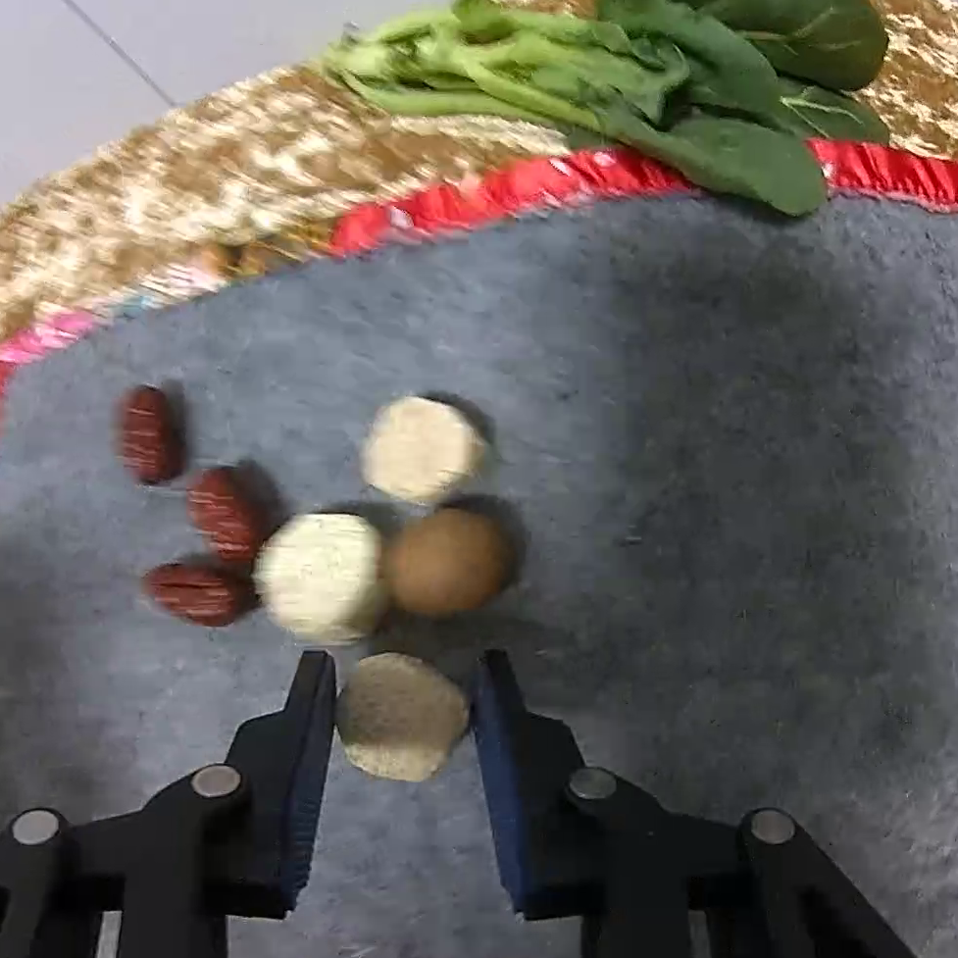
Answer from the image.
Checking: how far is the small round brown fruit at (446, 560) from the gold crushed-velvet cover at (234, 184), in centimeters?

16.5 cm.

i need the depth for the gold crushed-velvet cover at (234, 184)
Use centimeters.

19.2 cm.

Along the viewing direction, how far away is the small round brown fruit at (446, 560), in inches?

4.8 in.

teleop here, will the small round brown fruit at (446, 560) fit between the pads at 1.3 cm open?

No.

